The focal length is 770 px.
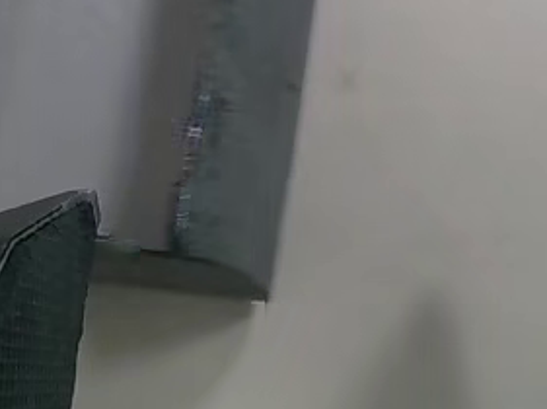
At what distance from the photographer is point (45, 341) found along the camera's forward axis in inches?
3.24

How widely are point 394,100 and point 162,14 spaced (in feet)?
0.166

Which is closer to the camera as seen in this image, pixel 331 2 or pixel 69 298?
pixel 69 298

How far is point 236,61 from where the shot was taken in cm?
11.7

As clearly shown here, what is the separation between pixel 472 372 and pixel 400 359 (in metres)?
0.011

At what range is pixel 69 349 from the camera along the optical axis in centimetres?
9.1

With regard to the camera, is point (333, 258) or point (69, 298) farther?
point (333, 258)

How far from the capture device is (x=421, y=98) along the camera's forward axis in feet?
0.460

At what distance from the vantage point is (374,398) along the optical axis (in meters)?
0.127

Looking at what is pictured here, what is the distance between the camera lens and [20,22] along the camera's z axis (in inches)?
6.29

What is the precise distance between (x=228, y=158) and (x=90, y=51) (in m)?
0.055

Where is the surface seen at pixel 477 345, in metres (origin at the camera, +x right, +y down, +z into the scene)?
(0.033, 0.023, 0.125)

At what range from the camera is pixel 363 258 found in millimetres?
133

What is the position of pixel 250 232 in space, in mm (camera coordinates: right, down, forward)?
(-4, 5, 126)

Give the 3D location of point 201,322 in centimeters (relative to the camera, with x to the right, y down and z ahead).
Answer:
(-1.2, 2.0, 13.4)

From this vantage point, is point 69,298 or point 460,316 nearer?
point 69,298

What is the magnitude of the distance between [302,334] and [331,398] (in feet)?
0.037

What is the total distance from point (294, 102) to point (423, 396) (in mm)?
56

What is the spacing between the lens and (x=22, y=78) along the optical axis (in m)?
0.156

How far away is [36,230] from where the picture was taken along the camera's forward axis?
81 millimetres
